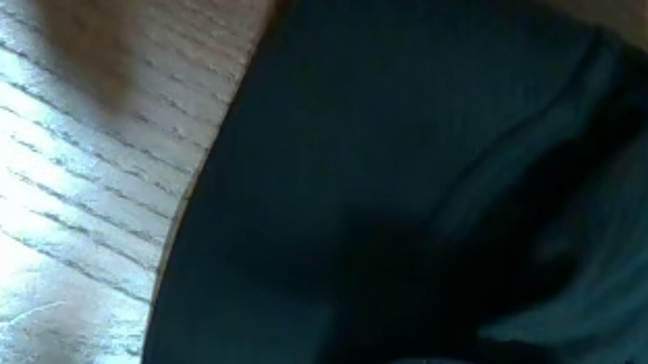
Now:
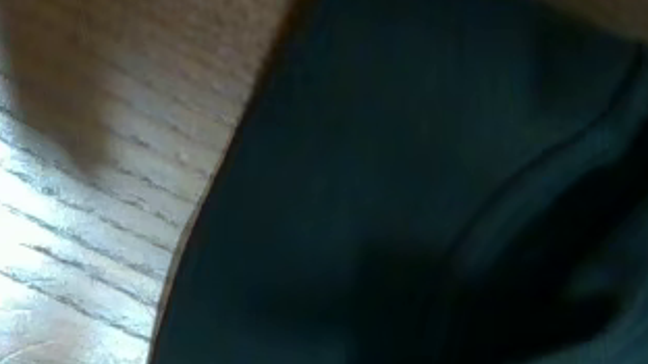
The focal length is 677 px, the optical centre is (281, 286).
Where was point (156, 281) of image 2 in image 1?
[156, 247]
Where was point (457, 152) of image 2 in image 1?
[433, 128]
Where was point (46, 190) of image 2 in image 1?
[55, 160]
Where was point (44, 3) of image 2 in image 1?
out of view
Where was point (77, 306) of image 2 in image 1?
[83, 270]
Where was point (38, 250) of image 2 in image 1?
[47, 217]
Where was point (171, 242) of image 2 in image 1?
[170, 210]
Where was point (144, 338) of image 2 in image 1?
[144, 300]
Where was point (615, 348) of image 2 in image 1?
[576, 308]
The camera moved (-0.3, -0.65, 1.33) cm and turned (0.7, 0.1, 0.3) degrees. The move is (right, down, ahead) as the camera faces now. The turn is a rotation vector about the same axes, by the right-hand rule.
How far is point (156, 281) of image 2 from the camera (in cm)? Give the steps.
Same point in image 1: (156, 247)
Lens distortion: small
Without the rotation = (156, 247) rotated by (-0.7, -0.1, -0.3) degrees = (155, 256)
Shift in y = 256 - 281 = -25 px
Pixels from centre = 256 - 286 = -30 px
Depth = (focal length * move down - pixels from centre * move ahead) / shift = (677 * (-0.65) - (-30) * 1.33) / (-25) = (-440.05 - (-39.9)) / (-25) = -400.15 / (-25) = 16.0 cm
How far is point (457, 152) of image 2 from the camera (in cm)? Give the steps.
Same point in image 1: (433, 128)
Lens distortion: small
Without the rotation = (433, 128) rotated by (-0.7, -0.1, -0.3) degrees = (431, 136)
Shift in x = 431 - 457 = -26 px
Pixels from centre = 431 - 281 = 150 px
Depth = (focal length * move right - pixels from centre * move ahead) / shift = (677 * (-0.3) - 150 * 1.33) / (-26) = (-203.1 - 199.5) / (-26) = -402.6 / (-26) = 15.5 cm
